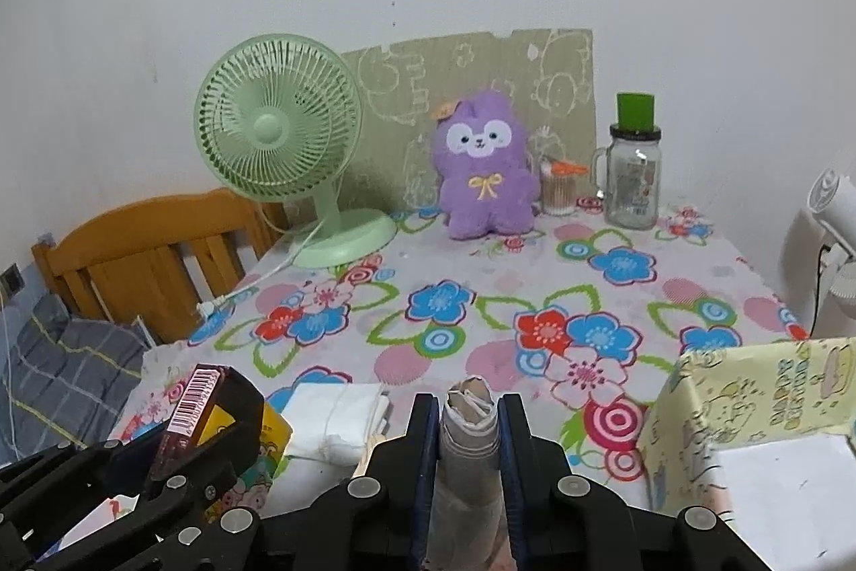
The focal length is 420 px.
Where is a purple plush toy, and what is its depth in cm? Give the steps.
Pixel: (482, 165)
Edge pixels: (437, 171), (527, 159)
Size in pixels = √((527 - 437)² + (171 - 159)²) = 91 px
Actual size ≈ 12.8 cm
Depth = focal length · actual size / size in pixels = 420 · 12.8 / 91 = 59.1 cm
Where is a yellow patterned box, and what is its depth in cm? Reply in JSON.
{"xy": [804, 380], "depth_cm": 19.4}
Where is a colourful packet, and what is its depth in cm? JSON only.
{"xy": [261, 460], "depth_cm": 14.9}
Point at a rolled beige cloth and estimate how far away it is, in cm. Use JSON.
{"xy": [466, 487], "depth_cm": 11.0}
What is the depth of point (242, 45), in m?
0.357
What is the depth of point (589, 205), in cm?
63.3
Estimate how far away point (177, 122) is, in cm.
60.3
